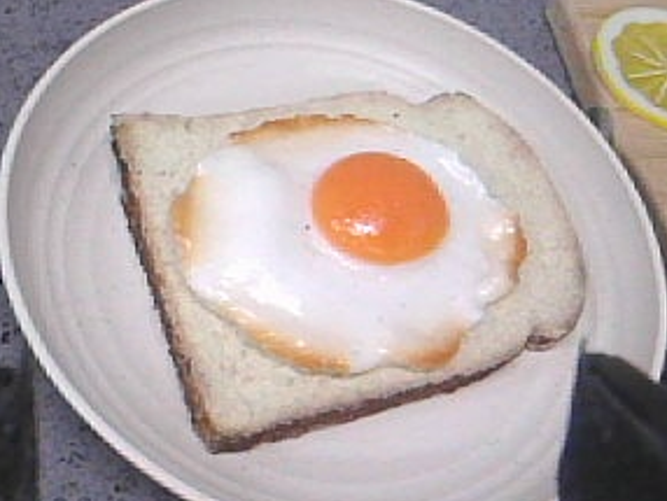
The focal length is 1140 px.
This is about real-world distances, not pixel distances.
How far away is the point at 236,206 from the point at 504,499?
0.355ft

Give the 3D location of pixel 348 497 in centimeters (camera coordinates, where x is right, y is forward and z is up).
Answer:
(0.4, 31.0, -6.5)

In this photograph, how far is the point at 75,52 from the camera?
0.341m

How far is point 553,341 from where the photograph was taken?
0.346m

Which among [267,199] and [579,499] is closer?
[579,499]

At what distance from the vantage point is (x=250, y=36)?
38.5 centimetres

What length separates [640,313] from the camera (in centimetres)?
35.3

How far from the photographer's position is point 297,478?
309mm

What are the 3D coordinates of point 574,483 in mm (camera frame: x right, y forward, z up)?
(23, 110, -22)

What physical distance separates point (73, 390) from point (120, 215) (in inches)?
2.99

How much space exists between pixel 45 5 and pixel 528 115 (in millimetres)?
169

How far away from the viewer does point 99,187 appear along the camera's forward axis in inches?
13.58

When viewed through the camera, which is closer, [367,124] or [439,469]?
[439,469]

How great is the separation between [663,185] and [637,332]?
66 millimetres

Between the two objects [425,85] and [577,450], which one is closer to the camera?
[577,450]

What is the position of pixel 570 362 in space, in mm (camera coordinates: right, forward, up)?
(71, 350, -33)

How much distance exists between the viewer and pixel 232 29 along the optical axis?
0.382 metres

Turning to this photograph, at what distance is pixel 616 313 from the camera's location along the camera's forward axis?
0.357 m

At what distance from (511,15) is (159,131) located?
0.552ft

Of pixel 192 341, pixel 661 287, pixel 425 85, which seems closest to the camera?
pixel 192 341

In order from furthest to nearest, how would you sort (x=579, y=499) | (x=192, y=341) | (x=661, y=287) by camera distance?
1. (x=661, y=287)
2. (x=192, y=341)
3. (x=579, y=499)

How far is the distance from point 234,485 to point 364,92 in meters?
0.142

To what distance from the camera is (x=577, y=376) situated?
0.367 feet
